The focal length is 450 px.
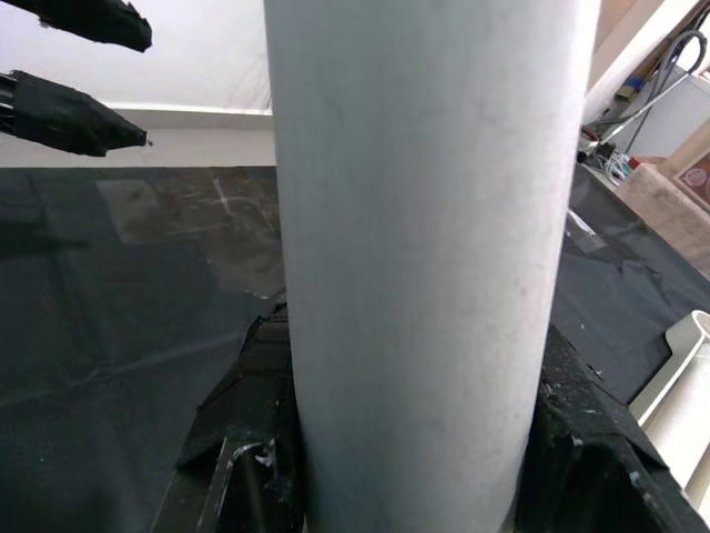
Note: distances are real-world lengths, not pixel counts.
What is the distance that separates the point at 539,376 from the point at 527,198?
2.5 centimetres

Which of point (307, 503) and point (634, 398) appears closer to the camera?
point (307, 503)

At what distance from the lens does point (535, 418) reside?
6.3 cm

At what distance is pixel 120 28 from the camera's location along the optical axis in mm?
240

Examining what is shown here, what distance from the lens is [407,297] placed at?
50mm

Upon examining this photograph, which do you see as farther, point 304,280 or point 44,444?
point 44,444

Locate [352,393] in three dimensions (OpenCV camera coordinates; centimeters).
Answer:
(0.0, 1.6, 5.5)

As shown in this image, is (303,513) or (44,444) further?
(44,444)

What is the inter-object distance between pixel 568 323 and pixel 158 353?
1.188 ft

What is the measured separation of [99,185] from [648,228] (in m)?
0.755

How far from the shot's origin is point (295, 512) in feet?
0.206

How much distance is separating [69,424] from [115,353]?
0.040 metres

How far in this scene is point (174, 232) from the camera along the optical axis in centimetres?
30.2

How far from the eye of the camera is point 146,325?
0.821ft

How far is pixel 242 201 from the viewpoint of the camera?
0.352 m

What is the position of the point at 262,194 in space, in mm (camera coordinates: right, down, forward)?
(-75, -56, 368)

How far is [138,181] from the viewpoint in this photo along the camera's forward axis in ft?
1.040
